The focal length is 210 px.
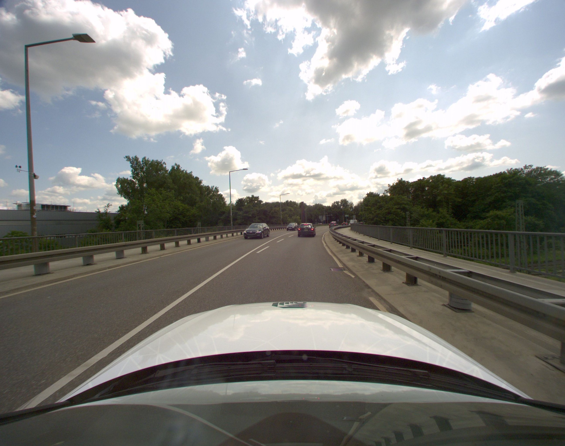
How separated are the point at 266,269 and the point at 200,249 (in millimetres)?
7145

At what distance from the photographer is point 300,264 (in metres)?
7.83

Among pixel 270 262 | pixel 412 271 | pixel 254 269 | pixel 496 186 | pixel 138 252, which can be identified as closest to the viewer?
pixel 412 271

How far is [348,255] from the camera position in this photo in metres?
9.01

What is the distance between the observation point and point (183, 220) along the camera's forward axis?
192ft

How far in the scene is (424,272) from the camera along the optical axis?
12.2 ft

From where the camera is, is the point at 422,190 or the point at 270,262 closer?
the point at 270,262

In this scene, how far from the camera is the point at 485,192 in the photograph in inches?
2688

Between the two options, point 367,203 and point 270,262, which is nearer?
point 270,262

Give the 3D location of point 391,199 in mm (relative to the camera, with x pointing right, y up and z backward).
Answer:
(32291, 6743, -64964)

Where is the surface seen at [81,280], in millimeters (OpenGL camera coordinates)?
(-5463, -1547, -5624)

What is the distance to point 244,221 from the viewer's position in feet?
163

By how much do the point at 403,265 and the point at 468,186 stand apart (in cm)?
8969

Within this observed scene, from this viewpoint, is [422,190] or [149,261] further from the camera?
[422,190]

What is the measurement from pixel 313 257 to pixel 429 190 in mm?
76883

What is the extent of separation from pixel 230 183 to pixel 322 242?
1795 cm

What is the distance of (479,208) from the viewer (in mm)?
63473

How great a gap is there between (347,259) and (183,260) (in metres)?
6.58

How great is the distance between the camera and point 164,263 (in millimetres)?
8041

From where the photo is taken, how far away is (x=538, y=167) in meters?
63.9

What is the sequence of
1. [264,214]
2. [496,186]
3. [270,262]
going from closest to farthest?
[270,262], [264,214], [496,186]

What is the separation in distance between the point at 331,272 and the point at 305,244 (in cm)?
825

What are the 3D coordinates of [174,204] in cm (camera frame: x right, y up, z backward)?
(-2792, 416, -5279)
